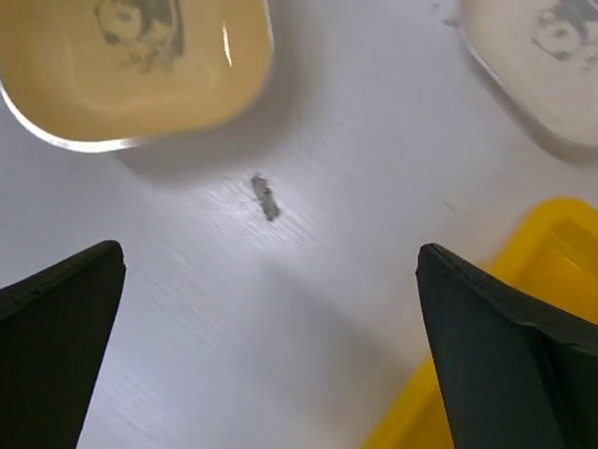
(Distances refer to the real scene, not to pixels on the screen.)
The distance separating pixel (193, 48) and pixel (94, 345) is roughly 21.5cm.
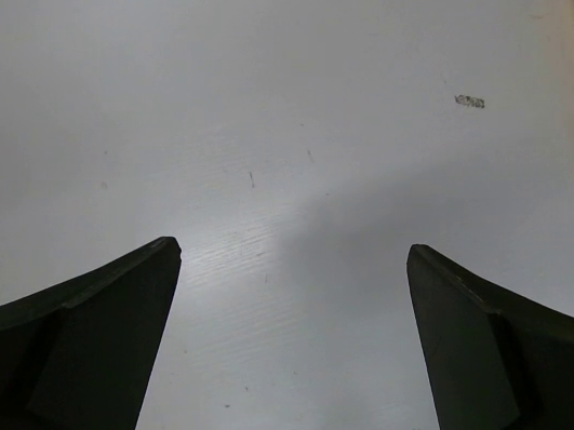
The distance separating pixel (105, 74) and pixel (571, 215) is roughly 50.3cm.
